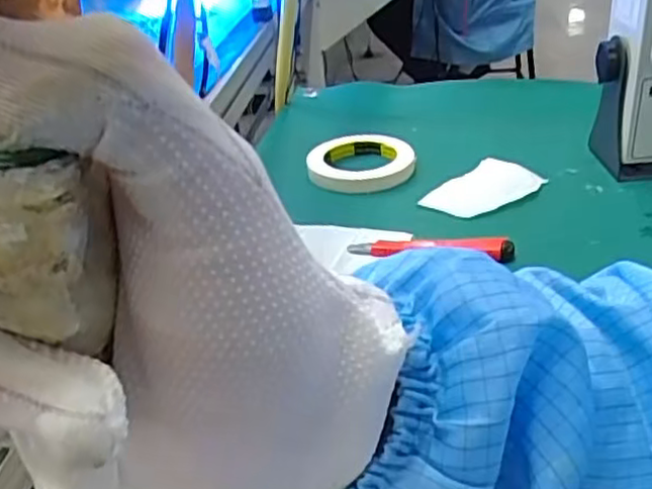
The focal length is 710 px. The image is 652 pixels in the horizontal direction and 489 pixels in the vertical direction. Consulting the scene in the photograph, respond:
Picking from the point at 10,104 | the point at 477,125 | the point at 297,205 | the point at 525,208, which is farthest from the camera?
the point at 477,125

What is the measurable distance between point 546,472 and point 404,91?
78.3cm

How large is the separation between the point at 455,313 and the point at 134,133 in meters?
0.090

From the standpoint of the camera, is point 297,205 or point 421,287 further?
point 297,205

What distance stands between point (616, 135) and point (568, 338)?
55.1 centimetres

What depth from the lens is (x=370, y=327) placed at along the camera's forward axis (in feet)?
0.508

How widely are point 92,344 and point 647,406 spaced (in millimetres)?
192

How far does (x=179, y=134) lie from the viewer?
0.394ft

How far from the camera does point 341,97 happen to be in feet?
2.947

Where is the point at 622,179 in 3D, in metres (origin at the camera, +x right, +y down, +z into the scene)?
(0.282, -0.062, 0.661)

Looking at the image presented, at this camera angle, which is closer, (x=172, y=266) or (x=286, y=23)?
(x=172, y=266)

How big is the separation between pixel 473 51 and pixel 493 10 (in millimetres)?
183

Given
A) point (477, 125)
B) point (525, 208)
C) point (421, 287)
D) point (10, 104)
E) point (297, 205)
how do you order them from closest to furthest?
point (10, 104) < point (421, 287) < point (525, 208) < point (297, 205) < point (477, 125)

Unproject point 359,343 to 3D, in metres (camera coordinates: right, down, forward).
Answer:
(0.007, 0.022, 0.154)

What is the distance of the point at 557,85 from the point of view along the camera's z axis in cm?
87.2

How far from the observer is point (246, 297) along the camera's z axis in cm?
13.3

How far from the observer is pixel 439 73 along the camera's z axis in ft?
8.194

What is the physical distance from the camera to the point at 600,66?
654 millimetres

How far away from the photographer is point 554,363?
6.86 inches

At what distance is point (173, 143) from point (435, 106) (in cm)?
78.4

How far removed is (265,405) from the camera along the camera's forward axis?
5.66 inches

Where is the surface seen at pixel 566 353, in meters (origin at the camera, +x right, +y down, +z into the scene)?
(0.060, 0.027, 0.174)

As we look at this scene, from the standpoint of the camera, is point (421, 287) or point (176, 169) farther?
point (421, 287)
